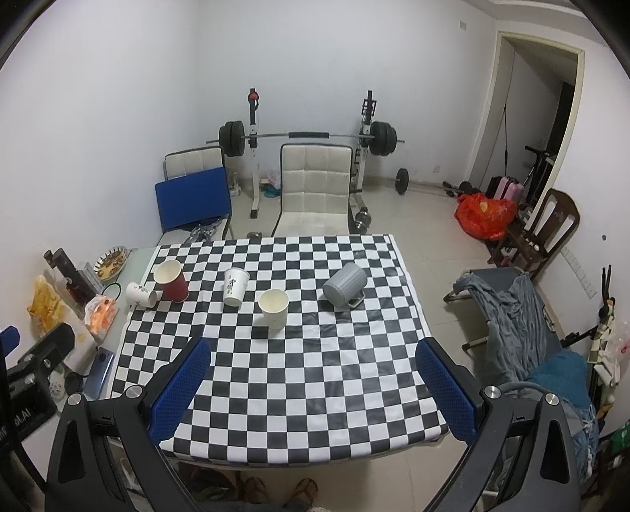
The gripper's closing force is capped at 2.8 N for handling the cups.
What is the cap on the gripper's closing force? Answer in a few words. 2.8 N
Say how much deeper point x=257, y=197 sits than the checked-cloth counter at pixel x=298, y=381. I need it in inches. Around 70.6 in
How far does point x=169, y=262 lie from the point of view of this shot in inches? Around 24.3 in
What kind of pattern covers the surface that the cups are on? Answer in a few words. Black and white checks
Range to the red paper cup at pixel x=172, y=279 in inches? Around 22.8 in
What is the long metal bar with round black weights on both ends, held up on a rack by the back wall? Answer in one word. Barbell
i need the depth for point x=155, y=243
I need it in inches. Around 49.2 in
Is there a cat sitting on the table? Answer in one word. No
